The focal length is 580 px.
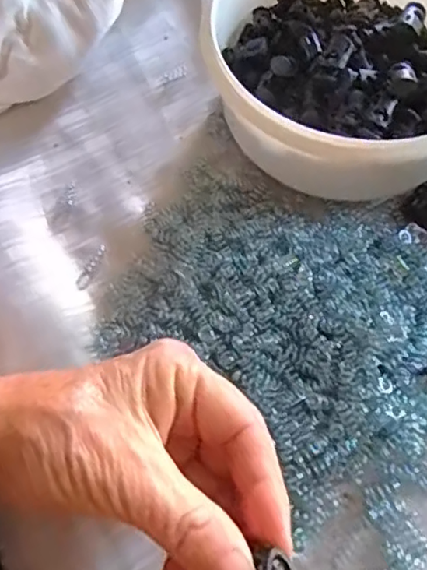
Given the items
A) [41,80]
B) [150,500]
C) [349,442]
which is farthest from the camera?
[41,80]

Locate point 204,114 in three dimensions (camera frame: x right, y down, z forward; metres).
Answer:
(-0.006, -0.109, 0.356)

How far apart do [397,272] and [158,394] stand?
0.14 metres

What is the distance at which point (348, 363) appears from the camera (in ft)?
0.95

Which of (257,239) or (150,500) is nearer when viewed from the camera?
(150,500)

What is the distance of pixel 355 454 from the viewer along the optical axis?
11.37 inches

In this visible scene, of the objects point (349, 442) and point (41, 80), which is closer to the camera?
point (349, 442)

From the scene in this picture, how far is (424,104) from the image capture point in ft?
0.91

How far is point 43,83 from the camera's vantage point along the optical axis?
1.178 feet

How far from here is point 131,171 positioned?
1.142 ft

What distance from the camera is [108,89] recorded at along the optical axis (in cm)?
37.1

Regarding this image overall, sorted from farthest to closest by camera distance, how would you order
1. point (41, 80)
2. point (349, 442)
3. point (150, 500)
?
point (41, 80)
point (349, 442)
point (150, 500)

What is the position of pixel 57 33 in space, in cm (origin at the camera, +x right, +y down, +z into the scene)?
(-10.3, -16.5, 35.4)

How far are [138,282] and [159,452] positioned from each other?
0.372ft

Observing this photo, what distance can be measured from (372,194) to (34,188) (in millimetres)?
195

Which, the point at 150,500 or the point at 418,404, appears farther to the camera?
the point at 418,404

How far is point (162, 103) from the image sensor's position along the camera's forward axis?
366mm

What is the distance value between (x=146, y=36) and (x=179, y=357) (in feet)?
0.83

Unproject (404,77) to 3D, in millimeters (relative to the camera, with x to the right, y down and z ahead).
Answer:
(93, -101, 270)

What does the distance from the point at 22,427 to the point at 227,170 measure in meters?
0.19

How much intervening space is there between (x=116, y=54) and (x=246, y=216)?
0.16 m

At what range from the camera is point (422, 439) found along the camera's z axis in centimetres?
29.2

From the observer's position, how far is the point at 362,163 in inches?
10.88
